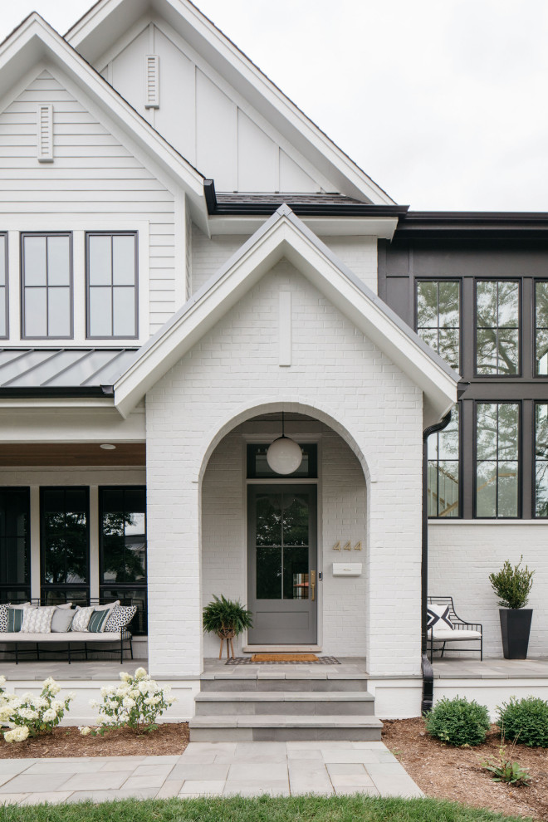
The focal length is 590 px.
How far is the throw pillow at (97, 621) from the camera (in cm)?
752.0
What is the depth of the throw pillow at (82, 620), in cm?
756.6
